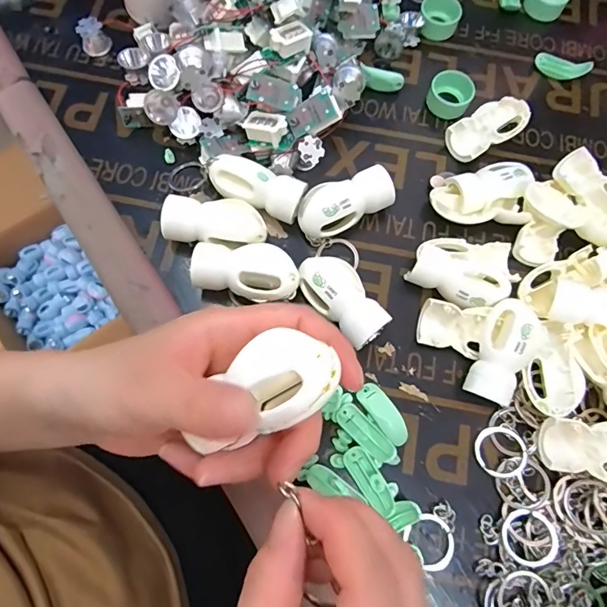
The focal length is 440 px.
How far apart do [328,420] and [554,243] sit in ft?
0.66

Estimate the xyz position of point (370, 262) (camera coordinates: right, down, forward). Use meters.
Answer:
(0.047, -0.029, 0.308)

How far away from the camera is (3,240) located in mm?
922

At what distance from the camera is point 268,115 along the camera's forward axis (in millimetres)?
300

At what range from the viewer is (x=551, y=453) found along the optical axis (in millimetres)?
256

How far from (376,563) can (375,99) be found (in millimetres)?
324

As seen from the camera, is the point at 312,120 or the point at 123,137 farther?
the point at 123,137

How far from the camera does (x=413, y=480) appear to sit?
26.7cm

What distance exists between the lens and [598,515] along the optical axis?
25.8cm

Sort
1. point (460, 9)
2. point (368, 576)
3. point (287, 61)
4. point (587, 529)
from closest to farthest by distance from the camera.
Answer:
point (368, 576) → point (587, 529) → point (287, 61) → point (460, 9)

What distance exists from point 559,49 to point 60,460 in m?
0.53

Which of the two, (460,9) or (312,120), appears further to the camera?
(460,9)

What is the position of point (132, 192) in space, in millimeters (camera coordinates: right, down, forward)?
(-124, -81, 318)

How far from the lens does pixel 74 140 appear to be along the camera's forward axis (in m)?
0.33

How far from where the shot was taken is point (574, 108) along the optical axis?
35.3cm

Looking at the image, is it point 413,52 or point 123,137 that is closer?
point 123,137

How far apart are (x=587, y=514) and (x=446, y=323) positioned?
0.14 metres

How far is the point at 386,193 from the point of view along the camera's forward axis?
0.30 m

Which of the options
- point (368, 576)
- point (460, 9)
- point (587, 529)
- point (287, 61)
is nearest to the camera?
point (368, 576)

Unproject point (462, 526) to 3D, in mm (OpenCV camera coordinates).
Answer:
(95, 133, 260)

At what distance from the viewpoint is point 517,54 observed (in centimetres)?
36.7

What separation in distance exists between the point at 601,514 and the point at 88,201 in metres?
0.38
